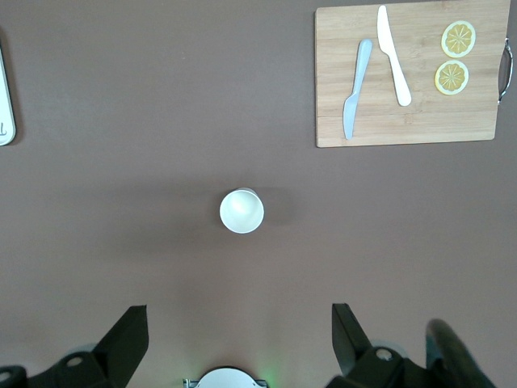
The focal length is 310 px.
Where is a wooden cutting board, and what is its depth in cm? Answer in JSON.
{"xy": [420, 113], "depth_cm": 57.1}
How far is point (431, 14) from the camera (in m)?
0.539
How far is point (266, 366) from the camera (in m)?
0.695
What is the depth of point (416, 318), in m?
0.666
